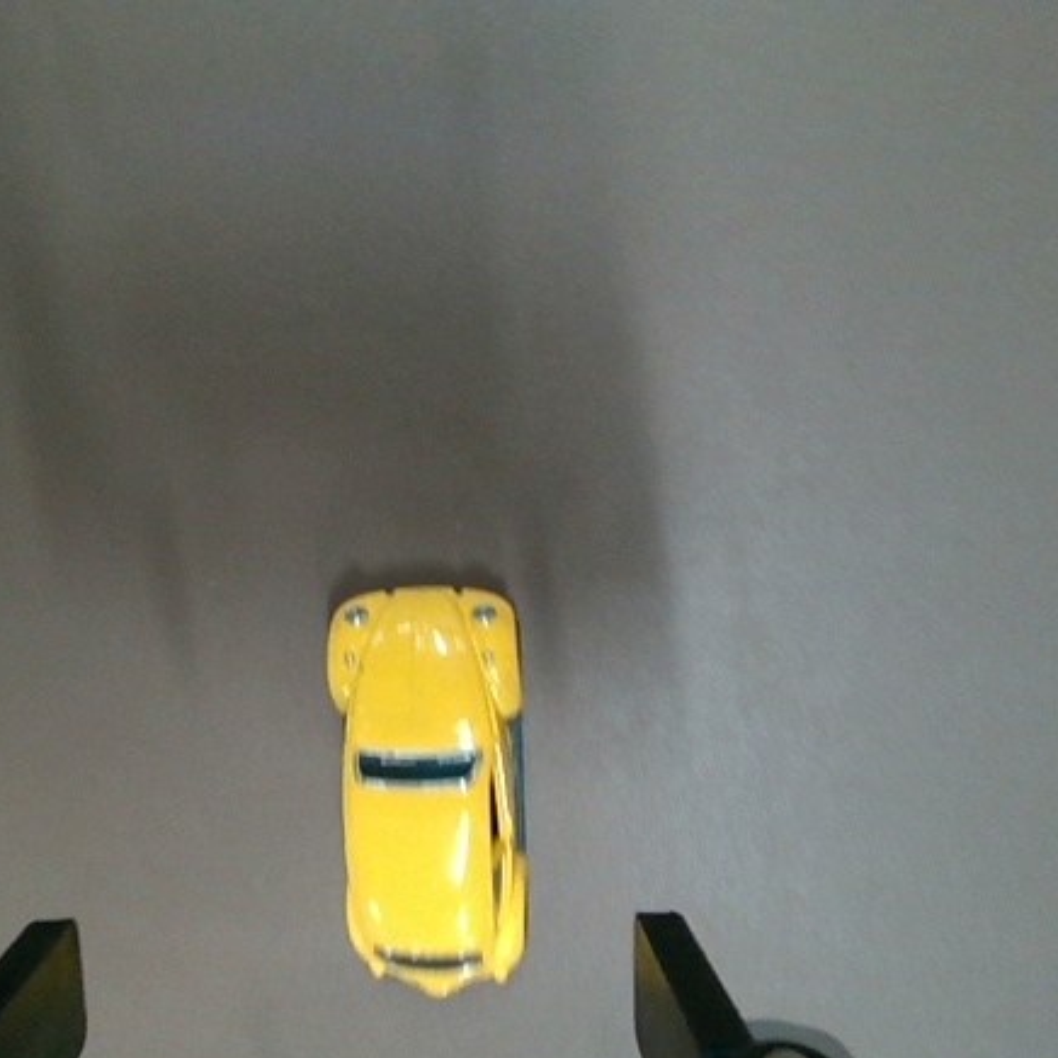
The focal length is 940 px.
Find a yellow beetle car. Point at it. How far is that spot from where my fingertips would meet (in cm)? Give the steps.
Where the fingertips would meet: pixel (361, 928), depth ~ 16.4 cm
Yellow beetle car: pixel (421, 656), depth ~ 20.5 cm
Ahead = object depth - fingertip depth = 20.5 - 16.4 = 4.1 cm
Right of the fingertips ~ 1.0 cm
Down from the fingertips ~ -4.4 cm
Straight-line distance = sqrt(ahead**2 + right**2 + down**2) = sqrt(4.1**2 + 1.0**2 + (-4.4)**2) = 6.1 cm
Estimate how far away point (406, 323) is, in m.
0.225
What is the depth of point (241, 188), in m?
0.226
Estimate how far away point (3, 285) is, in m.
0.238
